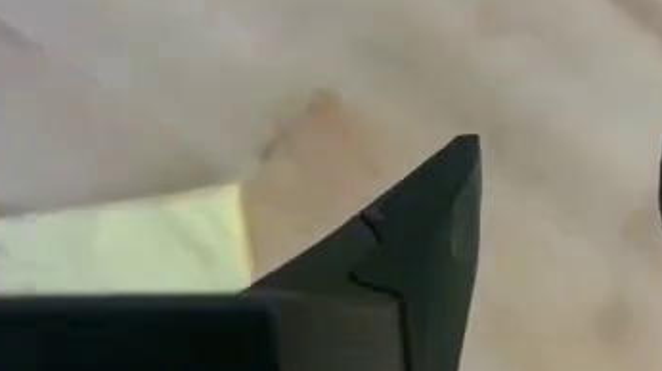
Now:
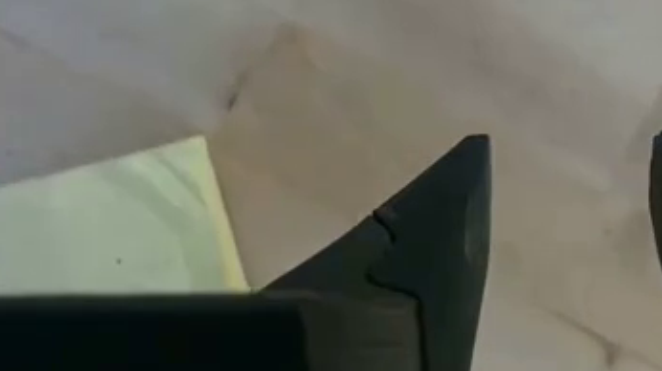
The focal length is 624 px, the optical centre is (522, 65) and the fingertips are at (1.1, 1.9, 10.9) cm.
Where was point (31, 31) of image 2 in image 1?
[98, 75]
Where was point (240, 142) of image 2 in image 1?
[272, 192]
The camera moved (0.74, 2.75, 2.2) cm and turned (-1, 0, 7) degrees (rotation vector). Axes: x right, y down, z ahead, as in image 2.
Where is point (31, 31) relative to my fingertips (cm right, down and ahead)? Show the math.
Same point in image 1: (98, 75)
Lens distortion: small
Corrected for the turn = (98, 75) rotated by (1, 0, -7) degrees = (102, 116)
Disparity in y = 116 - 31 = 85 px
Pixels from centre = 116 - 65 = 51 px
Depth = (focal length * move down - pixels from centre * move ahead) / disparity = (624 * 2.75 - 51 * 2.2) / 85 = (1716 - 112.2) / 85 = 1603.8 / 85 = 18.9 cm
Right of the camera ~ -15.1 cm
Down from the camera ~ -1.0 cm
From the fingertips = (right, down, depth) - fingertips = (-15.1, -1.0, 18.9) - (1.1, 1.9, 10.9) = (-16.2, -2.9, 8.0) cm
If I closed now, would that point be between the fingertips? no
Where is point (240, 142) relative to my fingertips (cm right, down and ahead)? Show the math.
Same point in image 1: (272, 192)
Lens distortion: small
Corrected for the turn = (272, 192) rotated by (1, 0, -7) degrees = (290, 210)
Disparity in y = 210 - 142 = 68 px
Pixels from centre = 210 - 65 = 145 px
Depth = (focal length * move down - pixels from centre * move ahead) / disparity = (624 * 2.75 - 145 * 2.2) / 68 = (1716 - 319) / 68 = 1397 / 68 = 20.5 cm
Right of the camera = (x - centre x) * depth / focal length = (240 - 522) * 20.5 / 624 = -9.3 cm
Down from the camera = (y - centre y) * depth / focal length = (142 - 65) * 20.5 / 624 = 2.5 cm
From the fingertips = (right, down, depth) - fingertips = (-9.3, 2.5, 20.5) - (1.1, 1.9, 10.9) = (-10.4, 0.6, 9.6) cm
If I closed now, would that point be between the fingertips? no
